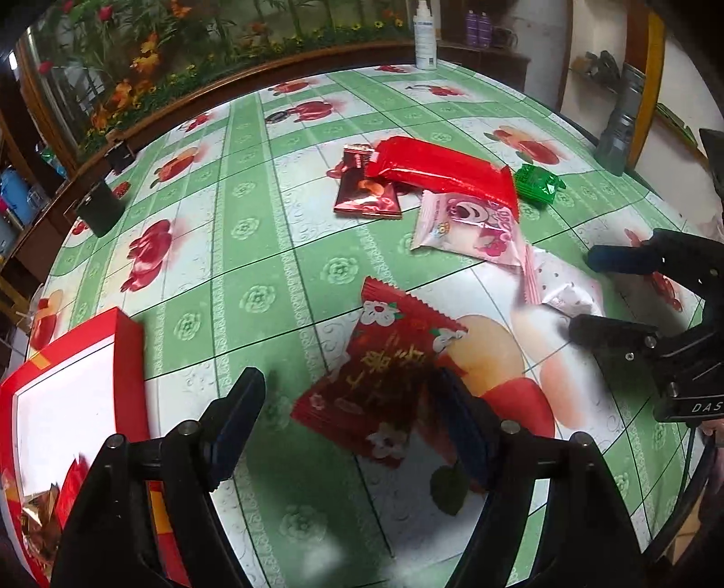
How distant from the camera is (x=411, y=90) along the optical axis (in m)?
0.336

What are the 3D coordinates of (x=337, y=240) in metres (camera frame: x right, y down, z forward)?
(-0.007, -0.036, 0.177)

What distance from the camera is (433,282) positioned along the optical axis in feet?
0.494

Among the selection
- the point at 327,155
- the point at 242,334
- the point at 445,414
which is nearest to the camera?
the point at 445,414

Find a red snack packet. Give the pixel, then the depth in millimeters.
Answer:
(385, 375), 126 millimeters

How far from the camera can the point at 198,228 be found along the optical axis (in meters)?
0.209

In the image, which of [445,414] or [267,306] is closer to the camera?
[445,414]

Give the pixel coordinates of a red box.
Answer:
[68,385]

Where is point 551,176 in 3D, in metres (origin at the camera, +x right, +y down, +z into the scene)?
(0.166, -0.098, 0.167)

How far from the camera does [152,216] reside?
0.240 meters

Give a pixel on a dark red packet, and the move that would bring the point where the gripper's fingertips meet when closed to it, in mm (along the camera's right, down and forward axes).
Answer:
(366, 194), offset (13, -105, 52)

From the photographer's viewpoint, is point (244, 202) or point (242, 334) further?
point (244, 202)

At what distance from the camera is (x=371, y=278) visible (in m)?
0.157

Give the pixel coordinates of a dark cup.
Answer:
[99, 212]

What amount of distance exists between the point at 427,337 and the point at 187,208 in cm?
24.4

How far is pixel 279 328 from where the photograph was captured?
0.147m

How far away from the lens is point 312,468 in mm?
107

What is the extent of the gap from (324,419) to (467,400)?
65 millimetres

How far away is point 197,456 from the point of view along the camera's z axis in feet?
0.207

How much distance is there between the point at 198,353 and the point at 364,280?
4.20 inches

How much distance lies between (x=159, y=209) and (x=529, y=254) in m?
0.340
